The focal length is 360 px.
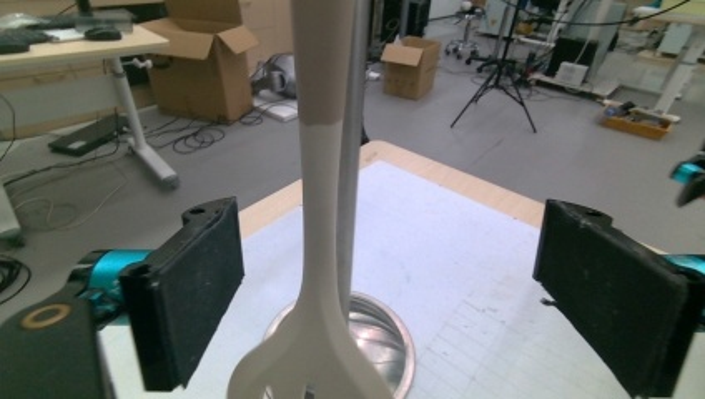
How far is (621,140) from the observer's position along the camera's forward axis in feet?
7.980

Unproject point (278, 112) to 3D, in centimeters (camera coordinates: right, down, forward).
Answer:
(-48.5, -57.0, 235.7)

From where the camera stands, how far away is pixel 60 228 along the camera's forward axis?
1.395 meters

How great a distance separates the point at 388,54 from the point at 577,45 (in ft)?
5.711

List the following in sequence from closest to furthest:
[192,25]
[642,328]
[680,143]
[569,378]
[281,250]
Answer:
[642,328] → [569,378] → [281,250] → [192,25] → [680,143]

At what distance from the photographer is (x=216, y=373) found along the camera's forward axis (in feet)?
1.070

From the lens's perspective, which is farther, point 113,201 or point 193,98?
point 193,98

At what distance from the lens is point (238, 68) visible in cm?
215.6

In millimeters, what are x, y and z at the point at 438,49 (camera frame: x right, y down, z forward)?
(667, -1177, 2814)

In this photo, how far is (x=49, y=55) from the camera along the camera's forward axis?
1.086m

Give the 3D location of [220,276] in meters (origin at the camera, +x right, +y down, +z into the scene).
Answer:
(-0.031, 0.018, 0.083)

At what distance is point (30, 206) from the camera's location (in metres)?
1.493

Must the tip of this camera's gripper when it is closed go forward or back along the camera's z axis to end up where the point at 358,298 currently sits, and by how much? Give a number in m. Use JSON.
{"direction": "forward", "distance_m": 0.286}

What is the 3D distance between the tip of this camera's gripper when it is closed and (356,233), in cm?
38.4

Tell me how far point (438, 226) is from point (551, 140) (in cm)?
222.7

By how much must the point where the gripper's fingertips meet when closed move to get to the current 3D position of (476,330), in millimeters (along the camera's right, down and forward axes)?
(120, 130, 265)

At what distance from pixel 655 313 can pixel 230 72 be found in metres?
2.298

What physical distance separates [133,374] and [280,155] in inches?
66.34

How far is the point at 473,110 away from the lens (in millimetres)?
2715

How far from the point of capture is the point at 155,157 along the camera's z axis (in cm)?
172.7

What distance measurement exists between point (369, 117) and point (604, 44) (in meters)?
2.245

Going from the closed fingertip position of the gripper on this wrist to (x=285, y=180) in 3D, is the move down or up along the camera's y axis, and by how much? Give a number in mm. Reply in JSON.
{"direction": "up", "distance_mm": 101}

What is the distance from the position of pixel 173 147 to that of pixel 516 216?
188.7cm

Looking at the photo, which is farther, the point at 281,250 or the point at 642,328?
the point at 281,250

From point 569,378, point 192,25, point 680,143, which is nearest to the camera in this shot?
point 569,378

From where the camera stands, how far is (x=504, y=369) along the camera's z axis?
34.4 centimetres

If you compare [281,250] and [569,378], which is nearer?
[569,378]
